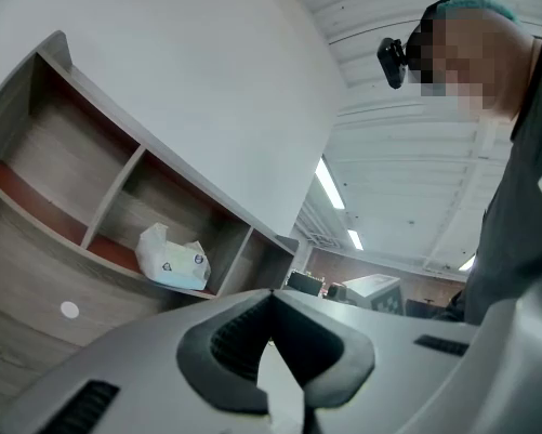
Between the spot at pixel column 277, row 232 and the spot at pixel column 158, row 139, the object deeper in the scene is the spot at pixel column 277, row 232.
Of the spot at pixel column 286, row 208 and the spot at pixel column 252, row 170, nearest the camera position is the spot at pixel column 252, row 170.
Looking through the camera, the spot at pixel column 254, row 209 is about 62 centimetres away.
